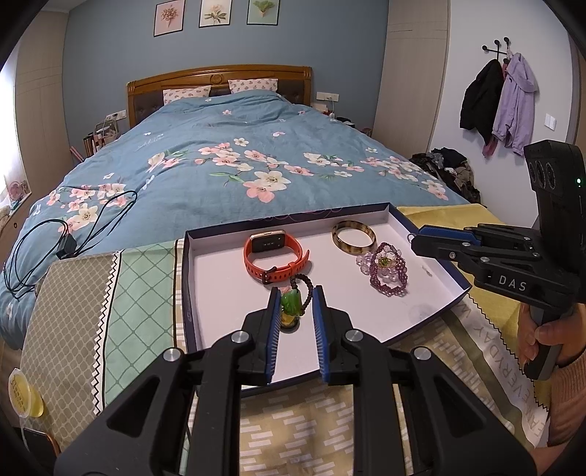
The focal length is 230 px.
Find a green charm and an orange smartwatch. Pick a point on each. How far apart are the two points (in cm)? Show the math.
Green charm: pixel (292, 304), depth ≈ 12.2 cm
Orange smartwatch: pixel (269, 240), depth ≈ 26.2 cm
Difference in the image plane ≈ 4.4 cm
Depth difference = 26.2 - 12.2 = 14.0 cm
Total distance = √(difference in the image plane² + depth difference²) = √(4.4² + 14.0²) = 14.7 cm
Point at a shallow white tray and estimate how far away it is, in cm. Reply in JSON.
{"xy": [220, 293], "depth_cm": 21.8}
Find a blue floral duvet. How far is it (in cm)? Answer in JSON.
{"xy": [318, 156], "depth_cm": 84.9}
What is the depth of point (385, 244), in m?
0.259
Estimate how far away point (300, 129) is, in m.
1.131
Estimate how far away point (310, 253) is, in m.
0.274
